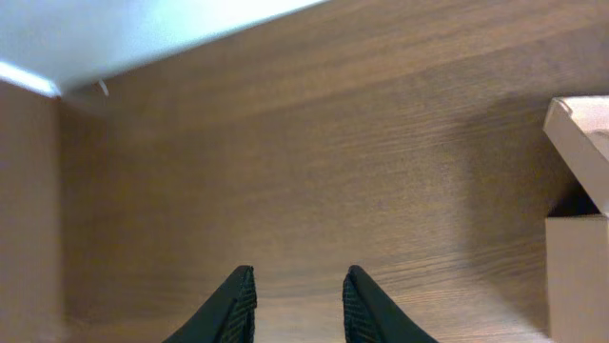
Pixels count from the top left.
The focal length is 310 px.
Work out how far the point at <469, 51> is from the camera's viewpoint. [millimetres] Number only.
403
How far does the point at <169, 84> lie from the point of view of this shot? [millimetres] Number only.
510
So how far away from us is the point at <316, 164> in this picture? [millimetres] Number only.
430
distance camera the point at <310, 164>
[millimetres] Number only.
432
For this image, determine the depth of the point at <331, 99>. [millimetres] Number only.
439
